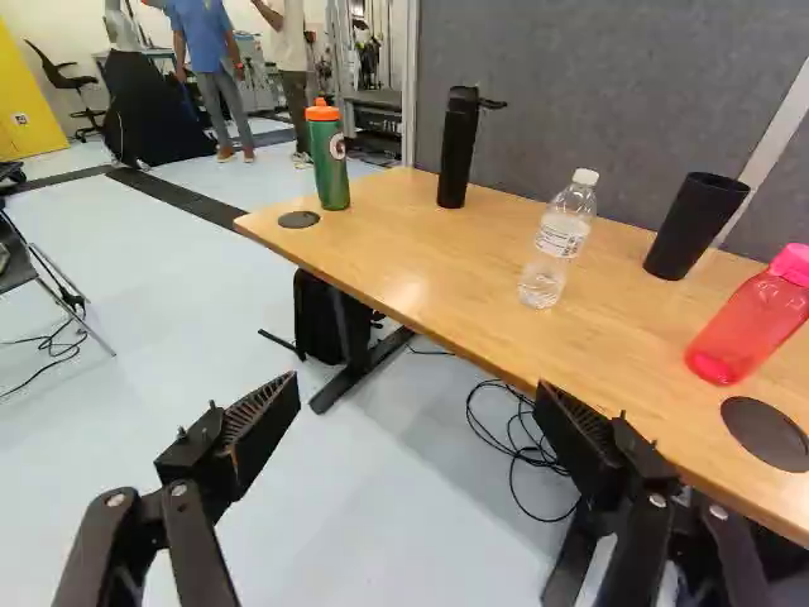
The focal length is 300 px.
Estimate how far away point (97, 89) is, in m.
3.969
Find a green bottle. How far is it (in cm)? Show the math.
Position in the image: (331, 180)
Edge pixels: (311, 156), (344, 151)
Span in pixels = √((344 - 311)² + (156 - 151)²) = 33 px
True span ≈ 7.2 cm
Depth = focal length · true span / span in pixels = 300 · 7.2 / 33 = 65.5 cm
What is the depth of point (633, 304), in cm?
47.3
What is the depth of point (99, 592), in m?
0.072
